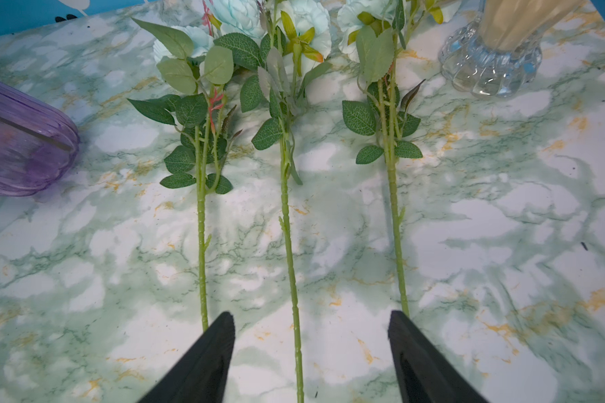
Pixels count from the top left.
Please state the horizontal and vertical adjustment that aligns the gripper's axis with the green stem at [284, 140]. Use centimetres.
2.0 to the left and 3.7 up

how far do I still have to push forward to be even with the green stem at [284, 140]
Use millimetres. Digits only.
143

